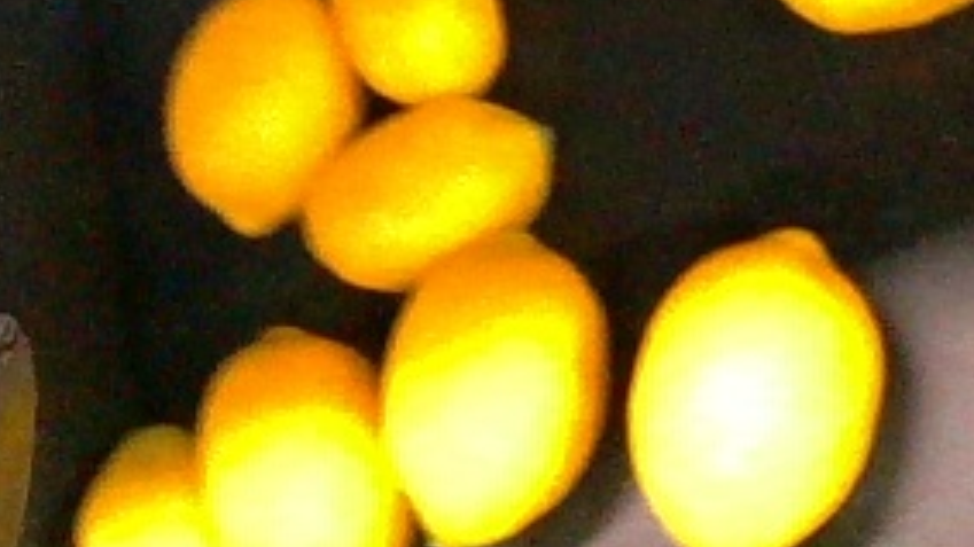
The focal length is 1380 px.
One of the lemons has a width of 8 cm.
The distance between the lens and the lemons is 36 cm.
